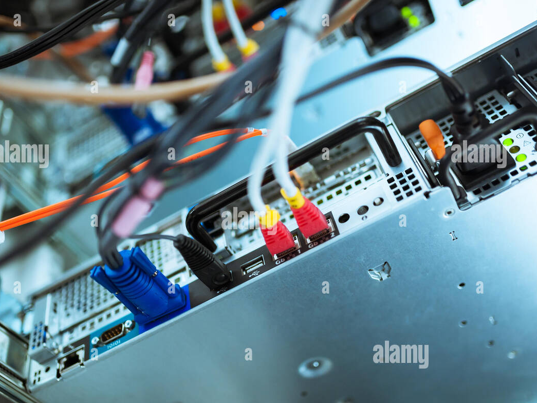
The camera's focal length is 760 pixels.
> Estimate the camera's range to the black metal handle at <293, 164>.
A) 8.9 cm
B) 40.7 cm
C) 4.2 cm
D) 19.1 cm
B
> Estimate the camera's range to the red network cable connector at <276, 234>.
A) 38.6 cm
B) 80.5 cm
A
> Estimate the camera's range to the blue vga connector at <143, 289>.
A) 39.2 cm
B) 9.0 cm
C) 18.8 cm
A
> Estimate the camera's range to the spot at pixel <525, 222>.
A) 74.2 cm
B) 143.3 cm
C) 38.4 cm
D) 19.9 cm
C
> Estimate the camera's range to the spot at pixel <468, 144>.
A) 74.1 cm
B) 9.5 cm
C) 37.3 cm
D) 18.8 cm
C
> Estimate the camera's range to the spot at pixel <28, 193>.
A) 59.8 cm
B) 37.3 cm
A
